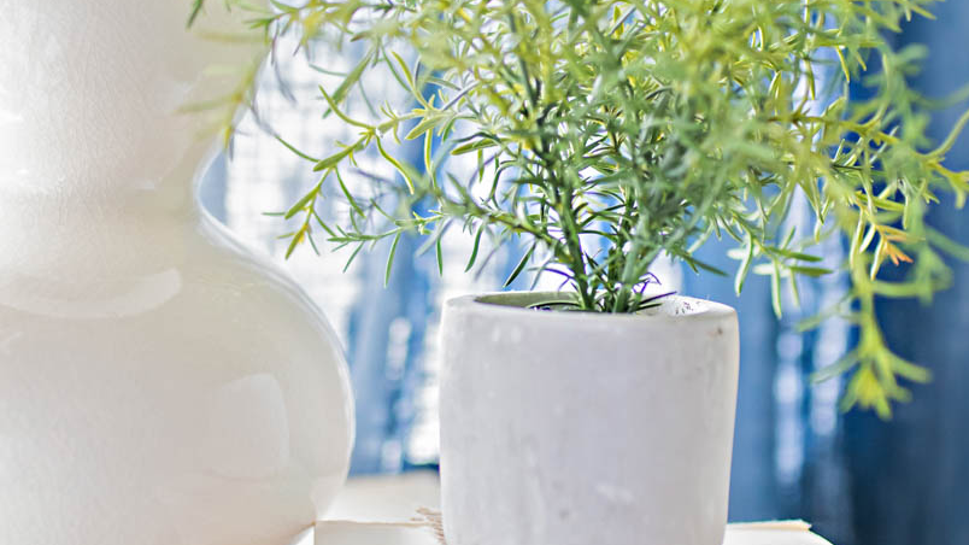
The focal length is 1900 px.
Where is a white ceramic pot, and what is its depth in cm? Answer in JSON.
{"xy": [585, 440], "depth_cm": 62.6}
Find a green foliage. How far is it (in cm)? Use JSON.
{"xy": [635, 82], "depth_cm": 65.0}
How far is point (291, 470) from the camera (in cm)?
70.9
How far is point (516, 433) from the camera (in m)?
0.634
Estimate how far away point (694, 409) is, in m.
0.639
